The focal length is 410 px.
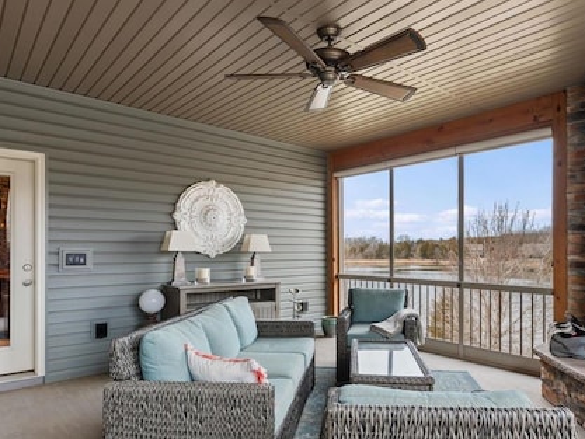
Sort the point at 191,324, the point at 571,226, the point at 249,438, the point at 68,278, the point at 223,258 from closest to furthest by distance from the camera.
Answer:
the point at 249,438, the point at 191,324, the point at 571,226, the point at 68,278, the point at 223,258

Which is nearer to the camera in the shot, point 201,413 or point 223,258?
point 201,413

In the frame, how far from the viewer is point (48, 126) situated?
4.23 metres

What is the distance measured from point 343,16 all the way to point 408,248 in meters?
3.32

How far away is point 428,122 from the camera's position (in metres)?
4.77

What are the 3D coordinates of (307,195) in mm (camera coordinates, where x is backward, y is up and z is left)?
(-6107, 337, -254)

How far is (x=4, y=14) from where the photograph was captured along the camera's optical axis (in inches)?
116

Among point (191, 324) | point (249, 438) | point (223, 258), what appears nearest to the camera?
point (249, 438)

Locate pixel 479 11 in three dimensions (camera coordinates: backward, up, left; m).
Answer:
(-2.54, 1.29, -1.17)

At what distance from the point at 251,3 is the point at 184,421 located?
2.36 meters

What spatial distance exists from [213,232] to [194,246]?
1.63 ft

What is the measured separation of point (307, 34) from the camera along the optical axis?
2.92 m

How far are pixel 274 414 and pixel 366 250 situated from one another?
4114 millimetres

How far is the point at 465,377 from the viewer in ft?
12.4

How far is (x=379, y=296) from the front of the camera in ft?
14.1

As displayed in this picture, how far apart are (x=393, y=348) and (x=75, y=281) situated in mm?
3173

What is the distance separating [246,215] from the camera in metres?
5.52

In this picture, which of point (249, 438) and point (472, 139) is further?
point (472, 139)

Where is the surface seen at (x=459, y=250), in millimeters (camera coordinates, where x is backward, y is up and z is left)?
(-4593, -364, -1961)

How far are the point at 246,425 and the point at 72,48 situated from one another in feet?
9.86

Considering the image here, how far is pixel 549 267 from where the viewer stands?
386cm

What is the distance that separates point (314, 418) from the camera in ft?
9.77

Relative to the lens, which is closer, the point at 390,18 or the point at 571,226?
the point at 390,18
